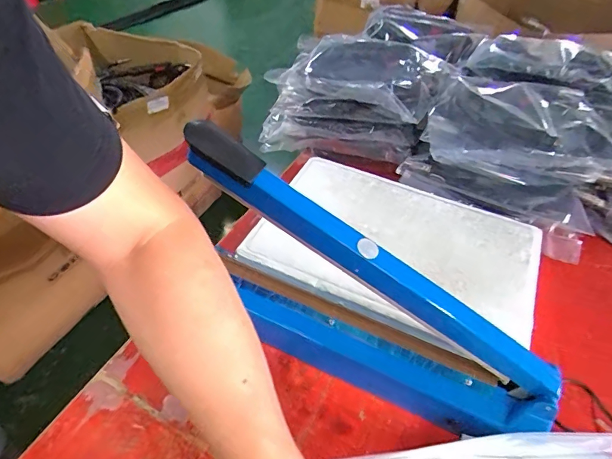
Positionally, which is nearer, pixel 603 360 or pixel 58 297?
pixel 603 360

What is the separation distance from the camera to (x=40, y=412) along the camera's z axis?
1030mm

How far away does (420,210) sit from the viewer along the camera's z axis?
714 millimetres

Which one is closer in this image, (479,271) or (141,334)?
(141,334)

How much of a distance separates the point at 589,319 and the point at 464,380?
295mm

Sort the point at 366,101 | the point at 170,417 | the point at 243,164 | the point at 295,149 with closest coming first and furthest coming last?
the point at 243,164 < the point at 170,417 < the point at 366,101 < the point at 295,149

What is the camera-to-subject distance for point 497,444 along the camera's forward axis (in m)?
0.455

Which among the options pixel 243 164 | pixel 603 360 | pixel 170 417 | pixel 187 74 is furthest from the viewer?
pixel 187 74

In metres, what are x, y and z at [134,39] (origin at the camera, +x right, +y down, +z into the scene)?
(-0.647, -0.717, 1.597)

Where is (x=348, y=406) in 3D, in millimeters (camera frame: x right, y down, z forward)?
(54, 227, 542)

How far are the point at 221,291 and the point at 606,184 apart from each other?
722 millimetres

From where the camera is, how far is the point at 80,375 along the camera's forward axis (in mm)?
1067

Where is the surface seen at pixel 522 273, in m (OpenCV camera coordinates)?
(0.323, 0.065, 0.632)

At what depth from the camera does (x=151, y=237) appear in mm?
314

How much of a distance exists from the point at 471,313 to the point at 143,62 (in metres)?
1.539

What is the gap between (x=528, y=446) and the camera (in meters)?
0.458

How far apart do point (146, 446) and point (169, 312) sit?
0.276 metres

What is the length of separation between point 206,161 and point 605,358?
0.613 meters

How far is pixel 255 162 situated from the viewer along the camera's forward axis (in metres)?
0.443

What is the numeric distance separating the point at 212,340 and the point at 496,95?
730mm

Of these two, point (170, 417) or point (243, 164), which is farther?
point (170, 417)

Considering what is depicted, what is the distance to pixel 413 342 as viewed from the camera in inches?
20.08

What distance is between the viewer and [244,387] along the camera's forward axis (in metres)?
0.312
